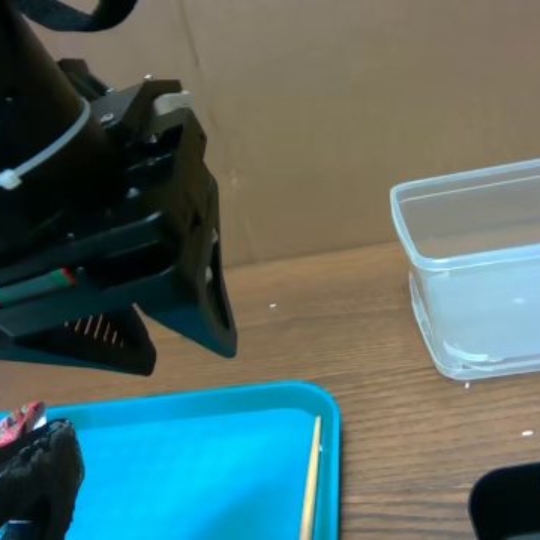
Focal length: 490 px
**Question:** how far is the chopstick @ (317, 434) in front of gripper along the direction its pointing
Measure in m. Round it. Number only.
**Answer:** 0.20

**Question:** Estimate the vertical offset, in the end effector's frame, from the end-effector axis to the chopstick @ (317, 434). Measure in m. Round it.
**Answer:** down 0.18

